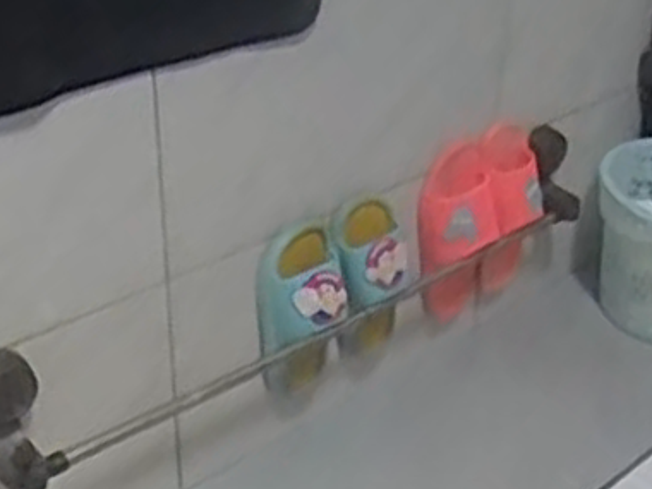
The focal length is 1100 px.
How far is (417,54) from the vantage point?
1.179m

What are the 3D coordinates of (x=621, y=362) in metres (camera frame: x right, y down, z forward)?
(0.391, 0.157, 1.433)

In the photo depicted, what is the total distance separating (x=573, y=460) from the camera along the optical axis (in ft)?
4.318

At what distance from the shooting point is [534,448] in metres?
1.312

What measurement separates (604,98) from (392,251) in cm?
44.1

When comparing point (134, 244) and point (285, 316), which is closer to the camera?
point (134, 244)

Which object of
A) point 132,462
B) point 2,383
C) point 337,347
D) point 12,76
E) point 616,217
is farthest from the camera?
point 616,217

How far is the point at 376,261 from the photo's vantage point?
3.818ft

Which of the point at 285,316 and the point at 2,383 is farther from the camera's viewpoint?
the point at 285,316

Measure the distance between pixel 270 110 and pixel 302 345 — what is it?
0.243 m

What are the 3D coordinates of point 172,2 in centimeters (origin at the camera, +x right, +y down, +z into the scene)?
(-12.2, -19.4, 89.4)

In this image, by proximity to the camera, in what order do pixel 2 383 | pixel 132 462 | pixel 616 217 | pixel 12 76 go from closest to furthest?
pixel 12 76, pixel 2 383, pixel 132 462, pixel 616 217

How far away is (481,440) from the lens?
1291mm

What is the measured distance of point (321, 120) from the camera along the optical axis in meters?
1.163

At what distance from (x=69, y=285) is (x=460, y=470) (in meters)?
0.517

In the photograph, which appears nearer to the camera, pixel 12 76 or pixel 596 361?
pixel 12 76

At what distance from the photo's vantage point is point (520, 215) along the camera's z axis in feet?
4.255

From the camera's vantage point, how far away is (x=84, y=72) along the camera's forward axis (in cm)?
88.7

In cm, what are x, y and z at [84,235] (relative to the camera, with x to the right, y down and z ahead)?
(-20.1, -0.7, 94.9)

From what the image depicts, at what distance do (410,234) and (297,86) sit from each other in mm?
208

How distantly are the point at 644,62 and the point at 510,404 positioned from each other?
0.488 metres

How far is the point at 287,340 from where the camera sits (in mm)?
1117

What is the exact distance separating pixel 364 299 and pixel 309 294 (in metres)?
0.080
